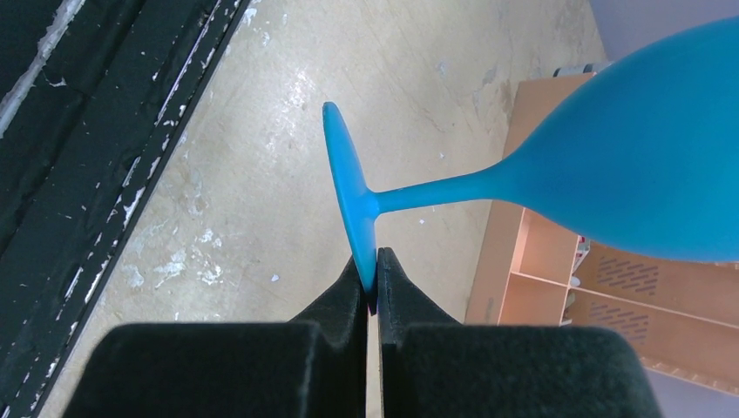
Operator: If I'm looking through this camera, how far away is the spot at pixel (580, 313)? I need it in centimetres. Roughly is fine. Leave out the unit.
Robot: 65
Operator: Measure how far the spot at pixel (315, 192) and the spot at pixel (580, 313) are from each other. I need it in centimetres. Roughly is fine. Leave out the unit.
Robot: 57
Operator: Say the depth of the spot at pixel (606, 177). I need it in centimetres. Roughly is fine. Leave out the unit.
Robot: 12
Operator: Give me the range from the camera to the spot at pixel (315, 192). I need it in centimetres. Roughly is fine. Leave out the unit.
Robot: 29
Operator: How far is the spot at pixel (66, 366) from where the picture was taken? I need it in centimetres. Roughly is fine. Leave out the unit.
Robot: 19
